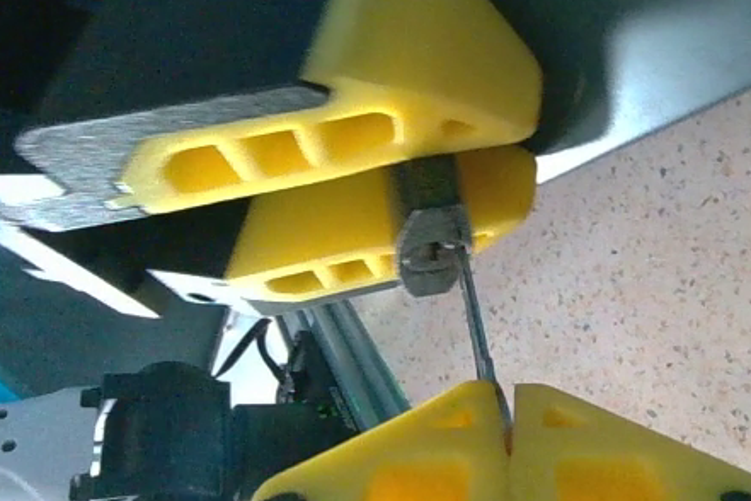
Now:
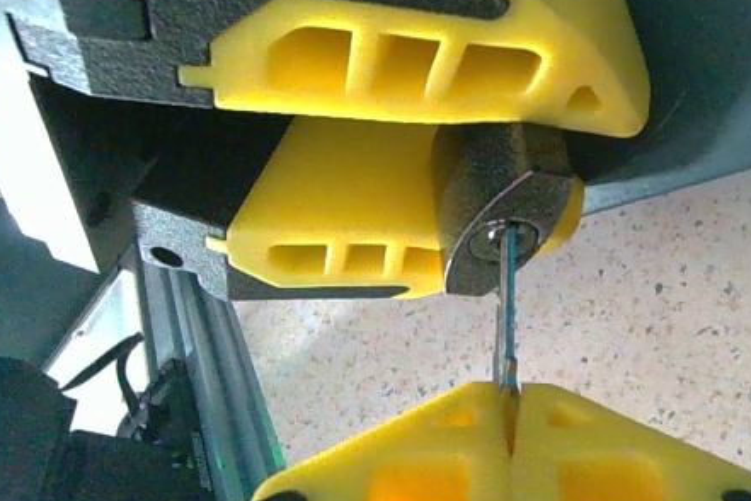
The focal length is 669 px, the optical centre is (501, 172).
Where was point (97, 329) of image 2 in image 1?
[240, 322]
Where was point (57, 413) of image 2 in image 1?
[215, 397]
